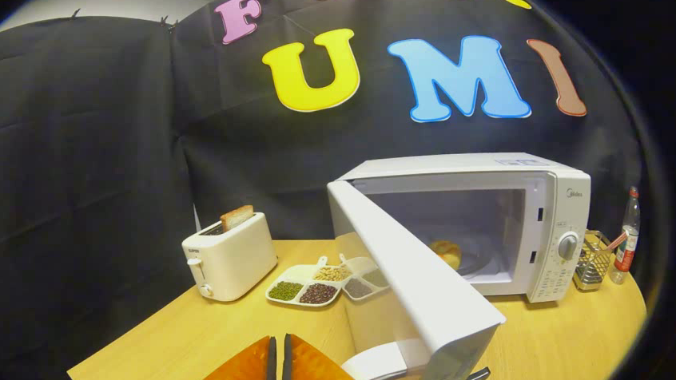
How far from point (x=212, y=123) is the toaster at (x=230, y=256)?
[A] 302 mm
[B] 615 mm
B

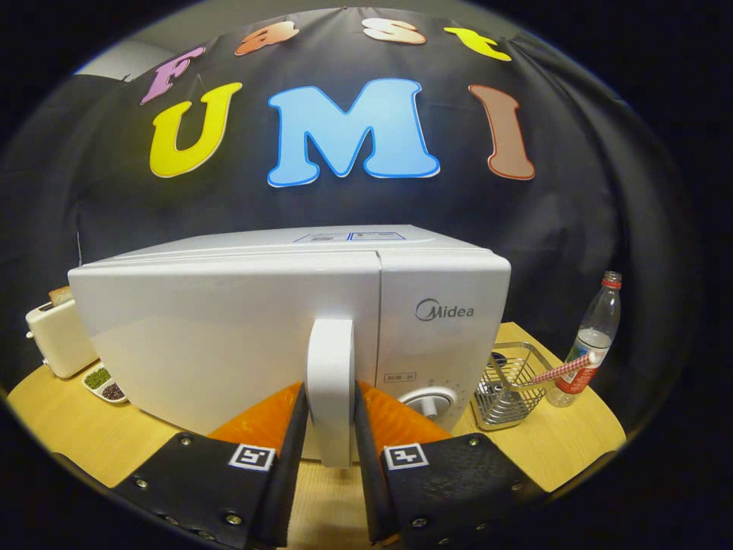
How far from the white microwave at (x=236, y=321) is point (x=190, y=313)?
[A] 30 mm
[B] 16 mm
A

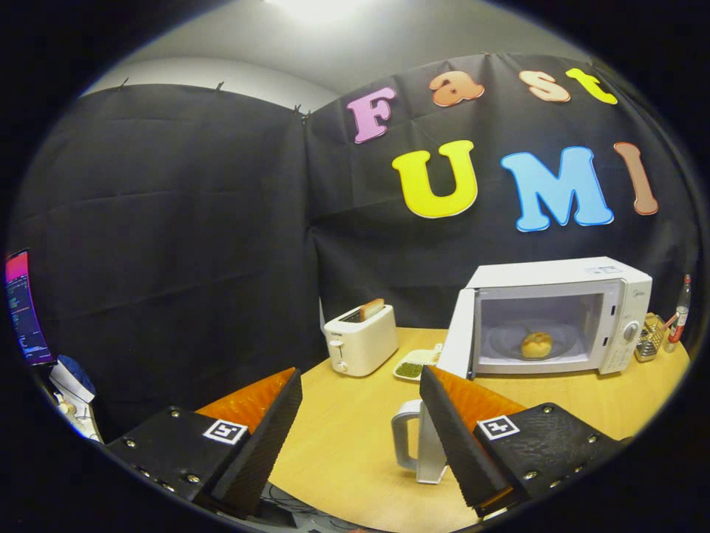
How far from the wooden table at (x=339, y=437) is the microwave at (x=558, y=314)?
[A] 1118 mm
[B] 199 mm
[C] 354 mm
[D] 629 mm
D

